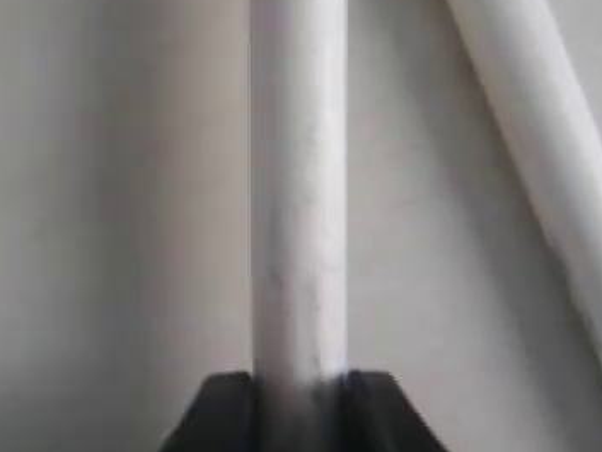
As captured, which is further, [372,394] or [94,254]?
[94,254]

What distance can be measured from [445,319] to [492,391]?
0.016 m

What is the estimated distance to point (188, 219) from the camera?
13.5cm

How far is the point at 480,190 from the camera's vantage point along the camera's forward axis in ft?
0.477

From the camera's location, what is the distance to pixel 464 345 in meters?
0.148

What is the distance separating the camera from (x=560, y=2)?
145 millimetres

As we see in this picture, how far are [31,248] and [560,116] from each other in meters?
0.091

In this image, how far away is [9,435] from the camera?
0.132m

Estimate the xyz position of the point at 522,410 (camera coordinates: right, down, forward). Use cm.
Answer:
(4.0, 3.3, 15.1)

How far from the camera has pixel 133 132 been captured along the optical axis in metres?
0.132

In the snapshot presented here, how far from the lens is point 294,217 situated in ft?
0.357

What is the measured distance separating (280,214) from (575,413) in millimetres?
77

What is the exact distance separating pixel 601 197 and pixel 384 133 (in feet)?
0.135

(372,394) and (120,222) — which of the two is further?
(120,222)

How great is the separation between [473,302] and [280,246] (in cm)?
5.1

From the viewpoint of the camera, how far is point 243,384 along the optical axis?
0.363ft

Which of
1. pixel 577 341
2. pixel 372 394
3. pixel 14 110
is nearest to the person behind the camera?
pixel 372 394

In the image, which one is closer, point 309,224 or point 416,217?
point 309,224

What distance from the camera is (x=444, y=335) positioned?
0.147m

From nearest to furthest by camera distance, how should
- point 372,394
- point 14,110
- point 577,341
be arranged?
1. point 372,394
2. point 14,110
3. point 577,341

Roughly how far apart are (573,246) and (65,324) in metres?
0.088

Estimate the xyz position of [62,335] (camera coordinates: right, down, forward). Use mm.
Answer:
(-38, 17, 133)

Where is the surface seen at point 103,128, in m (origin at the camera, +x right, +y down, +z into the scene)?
(-0.031, -0.015, 0.131)
